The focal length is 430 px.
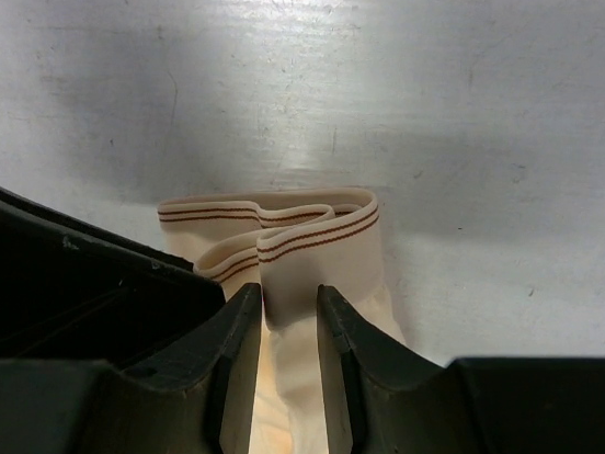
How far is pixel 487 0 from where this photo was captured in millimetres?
143

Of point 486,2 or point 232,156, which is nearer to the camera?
point 486,2

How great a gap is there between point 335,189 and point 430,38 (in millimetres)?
64

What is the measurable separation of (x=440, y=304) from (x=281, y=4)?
13.9 centimetres

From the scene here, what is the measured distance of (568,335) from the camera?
18.8cm

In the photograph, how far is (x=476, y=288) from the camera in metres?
0.187

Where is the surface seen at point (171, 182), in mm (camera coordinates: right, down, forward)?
(-59, -20, 192)

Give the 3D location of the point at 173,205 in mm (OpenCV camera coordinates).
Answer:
(-54, -9, 181)

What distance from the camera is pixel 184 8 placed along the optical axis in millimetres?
160

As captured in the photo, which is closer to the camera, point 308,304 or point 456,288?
point 308,304

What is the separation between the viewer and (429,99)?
0.159 metres

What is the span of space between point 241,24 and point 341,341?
4.88 inches

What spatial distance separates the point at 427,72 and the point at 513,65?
2.8cm

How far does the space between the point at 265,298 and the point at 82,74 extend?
122 millimetres

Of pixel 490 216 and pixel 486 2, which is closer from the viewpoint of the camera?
pixel 486 2

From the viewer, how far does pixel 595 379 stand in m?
0.033

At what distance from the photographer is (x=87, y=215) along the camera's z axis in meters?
0.208

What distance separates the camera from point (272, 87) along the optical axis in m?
0.167

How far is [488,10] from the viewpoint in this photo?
0.144 metres

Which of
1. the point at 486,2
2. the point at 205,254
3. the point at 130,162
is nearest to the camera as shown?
the point at 486,2

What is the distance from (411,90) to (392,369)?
114mm

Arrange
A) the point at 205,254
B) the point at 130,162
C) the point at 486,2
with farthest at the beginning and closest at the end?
the point at 130,162 > the point at 205,254 > the point at 486,2

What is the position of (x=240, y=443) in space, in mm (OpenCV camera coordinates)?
(-14, 48, 95)
